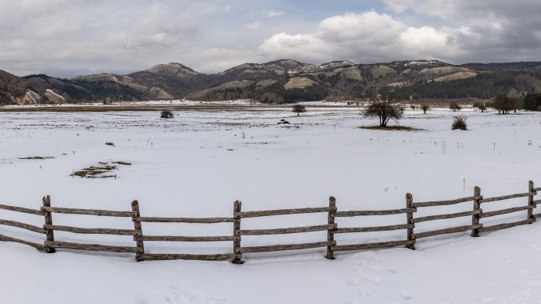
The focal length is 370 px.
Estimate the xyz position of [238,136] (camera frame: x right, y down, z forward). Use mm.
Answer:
(-4075, -1915, 46500)

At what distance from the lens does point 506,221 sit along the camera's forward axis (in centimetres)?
1430

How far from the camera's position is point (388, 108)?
61.4 metres

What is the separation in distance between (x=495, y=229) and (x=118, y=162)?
75.6 ft

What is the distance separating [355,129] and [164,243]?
164 feet

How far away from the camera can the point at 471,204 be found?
1653cm

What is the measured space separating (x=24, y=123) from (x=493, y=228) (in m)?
73.2

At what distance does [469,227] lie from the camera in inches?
490

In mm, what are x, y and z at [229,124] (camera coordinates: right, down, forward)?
(-7885, -5332, 71125)

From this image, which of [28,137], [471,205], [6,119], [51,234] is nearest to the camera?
[51,234]

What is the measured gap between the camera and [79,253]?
35.1ft

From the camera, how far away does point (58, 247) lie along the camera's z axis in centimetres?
1035

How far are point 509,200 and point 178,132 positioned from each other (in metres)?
44.2

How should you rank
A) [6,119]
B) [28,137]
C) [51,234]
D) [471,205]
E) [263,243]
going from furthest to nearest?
1. [6,119]
2. [28,137]
3. [471,205]
4. [263,243]
5. [51,234]

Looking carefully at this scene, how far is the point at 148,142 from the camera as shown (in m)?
39.2

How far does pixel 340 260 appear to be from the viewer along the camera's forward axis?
10805 millimetres

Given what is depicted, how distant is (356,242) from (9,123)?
68.5m

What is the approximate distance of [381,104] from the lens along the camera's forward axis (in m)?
61.8

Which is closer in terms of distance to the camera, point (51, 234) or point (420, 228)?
point (51, 234)

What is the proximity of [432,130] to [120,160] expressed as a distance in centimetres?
4670

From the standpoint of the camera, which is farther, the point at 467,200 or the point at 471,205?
the point at 471,205

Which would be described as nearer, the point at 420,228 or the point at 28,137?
the point at 420,228

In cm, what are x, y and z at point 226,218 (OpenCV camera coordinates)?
(-124, 187, 1025)
